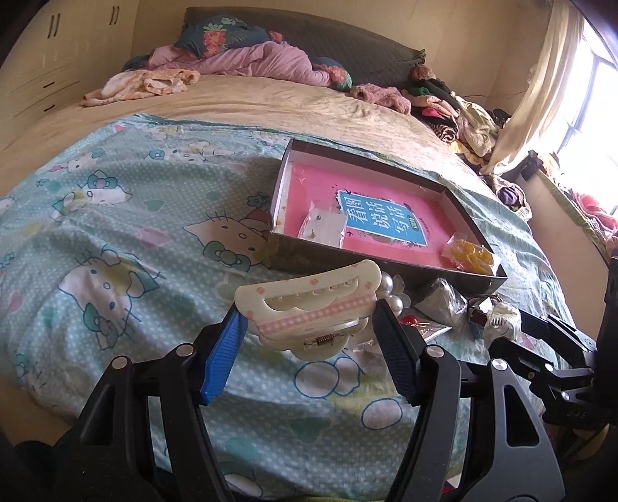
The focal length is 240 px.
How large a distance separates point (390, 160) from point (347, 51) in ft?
5.49

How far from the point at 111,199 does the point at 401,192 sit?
0.43 m

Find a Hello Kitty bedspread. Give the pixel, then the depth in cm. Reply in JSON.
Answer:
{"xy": [116, 232], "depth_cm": 16.9}

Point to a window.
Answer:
[587,127]

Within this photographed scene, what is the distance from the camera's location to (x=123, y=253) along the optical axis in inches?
6.25

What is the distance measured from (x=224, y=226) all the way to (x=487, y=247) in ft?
1.14

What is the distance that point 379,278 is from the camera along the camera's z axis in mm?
120

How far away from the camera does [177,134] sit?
35.0 centimetres

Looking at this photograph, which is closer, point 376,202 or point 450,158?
point 376,202

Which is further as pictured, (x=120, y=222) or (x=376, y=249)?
(x=376, y=249)

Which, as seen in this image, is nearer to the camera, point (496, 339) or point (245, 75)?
point (496, 339)

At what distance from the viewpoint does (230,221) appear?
235mm

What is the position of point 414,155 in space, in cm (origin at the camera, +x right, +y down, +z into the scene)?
(32.0, -27.7, 63.4)

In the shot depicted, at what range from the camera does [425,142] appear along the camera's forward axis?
825 millimetres

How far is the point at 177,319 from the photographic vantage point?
0.474ft

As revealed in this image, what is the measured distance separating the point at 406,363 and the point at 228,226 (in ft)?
0.67

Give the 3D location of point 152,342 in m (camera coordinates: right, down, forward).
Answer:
(-0.105, 0.065, 0.126)

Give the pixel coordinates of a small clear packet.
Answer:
[325,225]

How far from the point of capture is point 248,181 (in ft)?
0.91

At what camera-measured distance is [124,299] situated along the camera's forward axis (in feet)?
0.45
